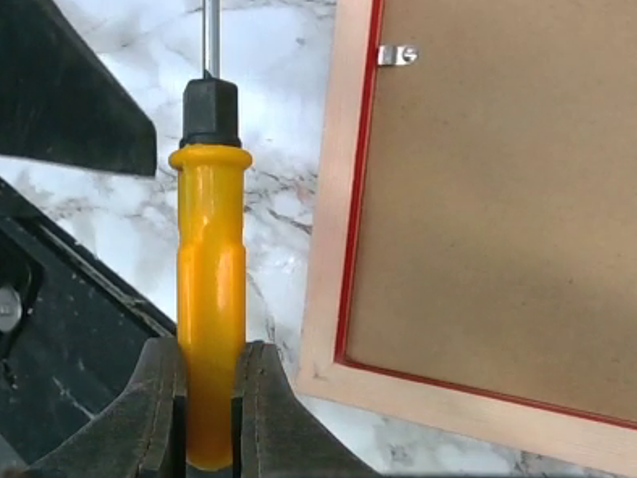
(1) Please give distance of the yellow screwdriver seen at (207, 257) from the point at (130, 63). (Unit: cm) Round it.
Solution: approx 24 cm
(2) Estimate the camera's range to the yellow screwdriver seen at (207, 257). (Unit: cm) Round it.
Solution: Close to 14 cm.
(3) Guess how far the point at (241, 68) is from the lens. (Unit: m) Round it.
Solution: About 0.31 m.
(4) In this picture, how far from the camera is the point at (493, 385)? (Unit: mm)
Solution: Estimated at 231 mm.
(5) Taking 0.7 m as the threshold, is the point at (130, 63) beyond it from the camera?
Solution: no
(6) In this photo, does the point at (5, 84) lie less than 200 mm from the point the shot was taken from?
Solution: yes
